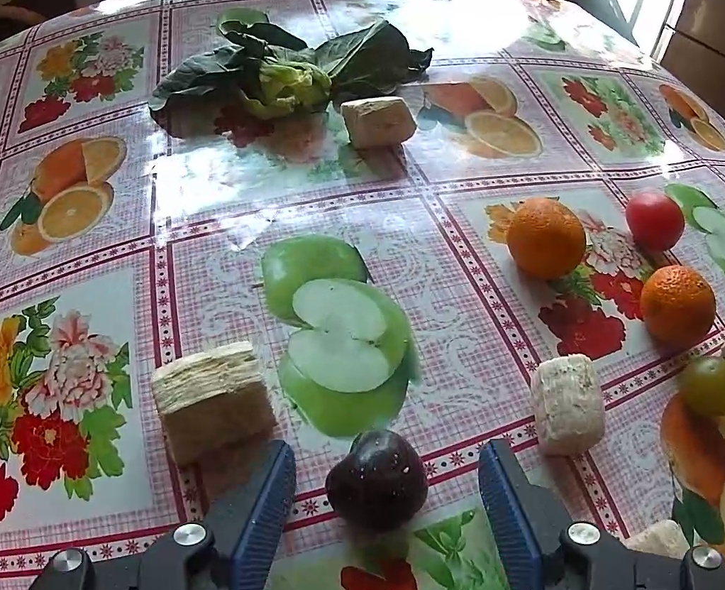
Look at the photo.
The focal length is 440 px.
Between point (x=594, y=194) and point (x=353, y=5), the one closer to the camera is point (x=594, y=194).
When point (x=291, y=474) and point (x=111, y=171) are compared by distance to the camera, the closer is point (x=291, y=474).
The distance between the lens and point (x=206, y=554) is 6.9 cm.
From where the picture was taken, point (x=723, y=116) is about 112.6 cm away.
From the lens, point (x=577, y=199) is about 21.7 cm away.
